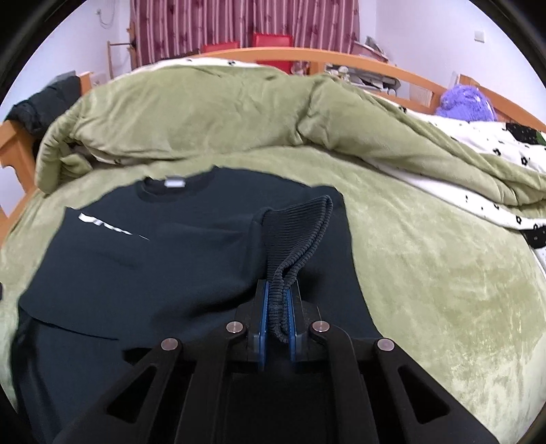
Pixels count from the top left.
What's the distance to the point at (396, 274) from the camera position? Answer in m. 0.225 meters
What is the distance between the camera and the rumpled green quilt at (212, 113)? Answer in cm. 43.0 centimeters
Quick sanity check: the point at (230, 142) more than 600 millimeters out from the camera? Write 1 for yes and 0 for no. 0
